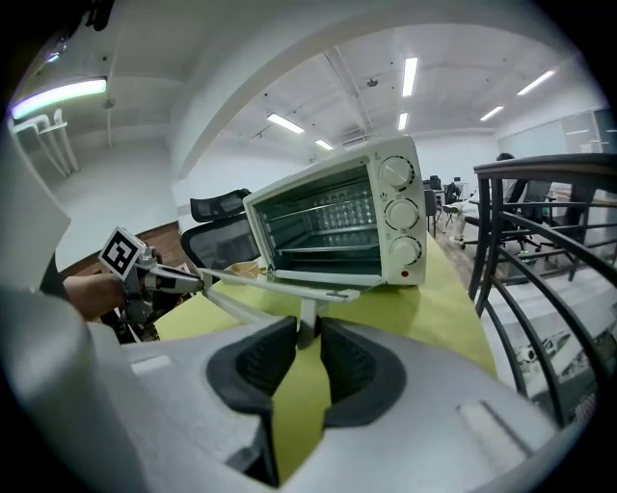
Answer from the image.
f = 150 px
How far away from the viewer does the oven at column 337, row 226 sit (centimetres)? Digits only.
53.2
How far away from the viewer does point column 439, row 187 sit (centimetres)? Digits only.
392.2
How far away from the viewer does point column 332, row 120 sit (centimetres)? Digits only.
360.8
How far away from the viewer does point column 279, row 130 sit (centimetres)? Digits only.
324.3
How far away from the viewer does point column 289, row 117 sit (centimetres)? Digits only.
303.5
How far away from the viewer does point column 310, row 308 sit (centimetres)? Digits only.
10.3
